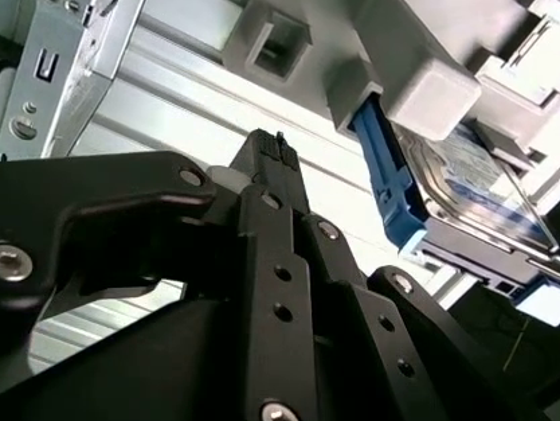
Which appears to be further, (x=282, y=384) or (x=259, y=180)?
(x=259, y=180)

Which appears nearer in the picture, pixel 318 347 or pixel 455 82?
pixel 318 347

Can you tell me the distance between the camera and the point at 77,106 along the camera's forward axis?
293 mm

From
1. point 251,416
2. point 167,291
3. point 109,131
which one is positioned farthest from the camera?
point 167,291

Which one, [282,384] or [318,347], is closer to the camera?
[282,384]

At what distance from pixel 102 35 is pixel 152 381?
11.16 inches

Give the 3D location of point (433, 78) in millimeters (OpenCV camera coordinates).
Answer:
(57, -50, 205)

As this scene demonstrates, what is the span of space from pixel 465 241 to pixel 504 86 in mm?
152

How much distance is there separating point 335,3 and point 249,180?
21.9cm

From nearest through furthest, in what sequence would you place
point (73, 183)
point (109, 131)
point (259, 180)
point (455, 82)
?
point (73, 183), point (259, 180), point (455, 82), point (109, 131)

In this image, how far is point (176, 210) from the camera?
10.6cm

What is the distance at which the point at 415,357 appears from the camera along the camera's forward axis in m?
0.09

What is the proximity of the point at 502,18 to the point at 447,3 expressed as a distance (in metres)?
0.04

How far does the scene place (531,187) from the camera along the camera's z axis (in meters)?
0.41

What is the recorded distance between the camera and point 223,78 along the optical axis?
35.3 centimetres

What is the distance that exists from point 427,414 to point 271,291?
30mm

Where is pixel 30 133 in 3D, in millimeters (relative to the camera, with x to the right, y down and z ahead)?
(-90, -28, 184)

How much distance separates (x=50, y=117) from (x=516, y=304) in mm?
220

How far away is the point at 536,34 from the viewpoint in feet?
1.07

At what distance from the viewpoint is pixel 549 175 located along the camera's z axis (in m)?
0.41

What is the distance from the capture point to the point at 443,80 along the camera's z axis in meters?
0.20

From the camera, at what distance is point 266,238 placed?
0.10 m

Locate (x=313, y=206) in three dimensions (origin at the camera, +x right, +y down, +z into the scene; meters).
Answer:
(0.025, -0.003, 0.416)
